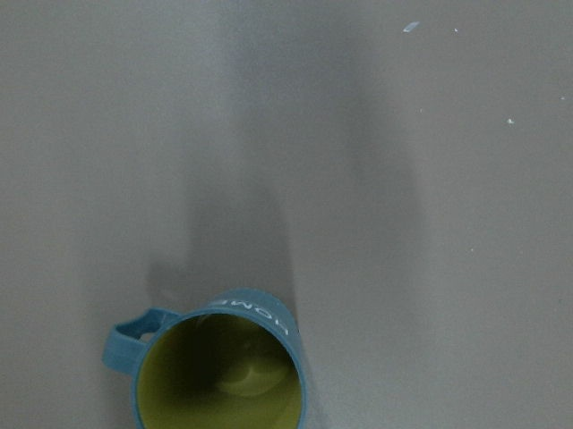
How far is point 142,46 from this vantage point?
302 millimetres

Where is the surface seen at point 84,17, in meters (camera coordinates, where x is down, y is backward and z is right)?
(-0.145, -0.304, -0.150)

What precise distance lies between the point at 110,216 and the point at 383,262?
197 millimetres

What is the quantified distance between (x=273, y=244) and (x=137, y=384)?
0.422 ft

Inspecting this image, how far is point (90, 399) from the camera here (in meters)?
0.291

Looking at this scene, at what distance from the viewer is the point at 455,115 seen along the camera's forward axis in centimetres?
29.4

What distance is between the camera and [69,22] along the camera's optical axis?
0.998 ft

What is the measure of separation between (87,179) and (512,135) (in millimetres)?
305

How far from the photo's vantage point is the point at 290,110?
0.975 ft

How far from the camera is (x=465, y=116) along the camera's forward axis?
29.3 centimetres

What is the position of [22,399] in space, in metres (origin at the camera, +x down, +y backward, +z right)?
(0.132, -0.293, -0.188)

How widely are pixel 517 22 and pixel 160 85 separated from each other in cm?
26.1

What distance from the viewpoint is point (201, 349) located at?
11.43 inches

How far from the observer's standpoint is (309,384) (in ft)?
0.947

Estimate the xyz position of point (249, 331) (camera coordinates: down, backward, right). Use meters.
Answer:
(0.083, -0.291, -0.027)

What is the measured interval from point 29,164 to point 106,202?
0.063 meters

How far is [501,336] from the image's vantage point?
11.27 inches

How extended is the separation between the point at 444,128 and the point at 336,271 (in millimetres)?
127
